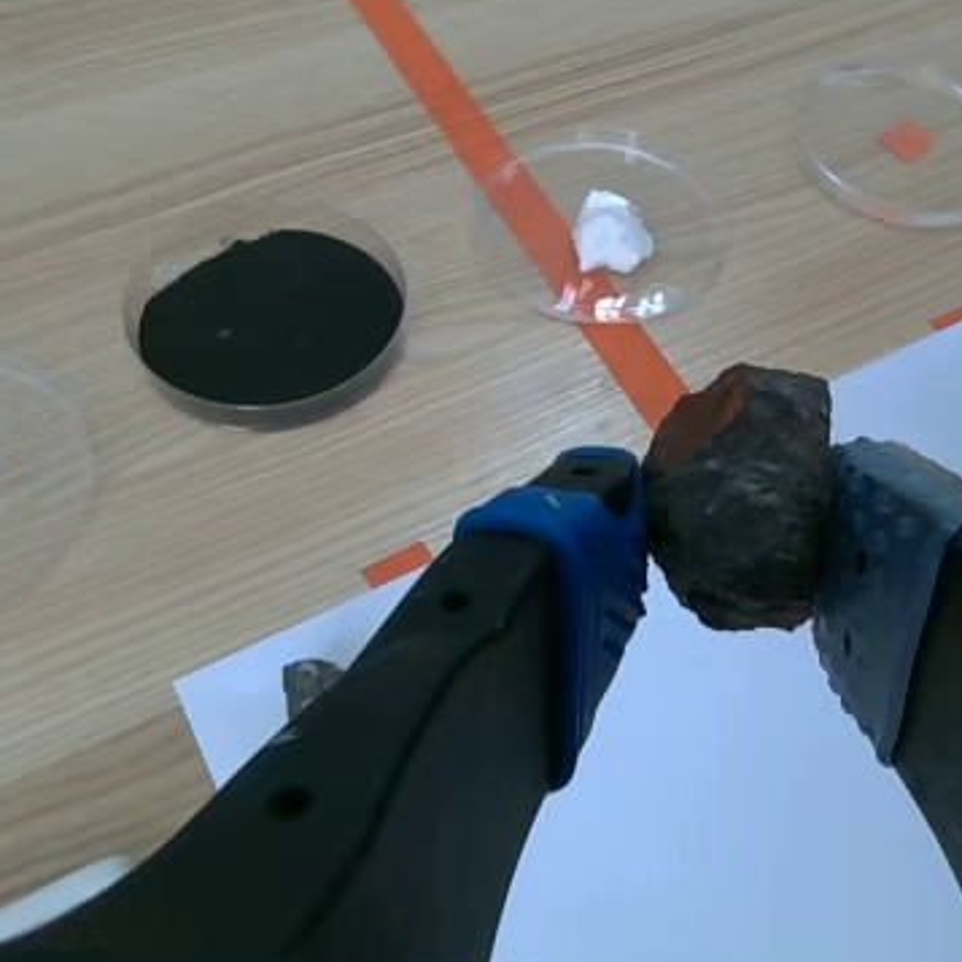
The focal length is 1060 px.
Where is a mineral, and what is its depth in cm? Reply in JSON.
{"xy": [736, 494], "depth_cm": 12.6}
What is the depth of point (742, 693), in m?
0.30
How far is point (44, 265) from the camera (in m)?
0.35
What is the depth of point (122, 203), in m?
0.37
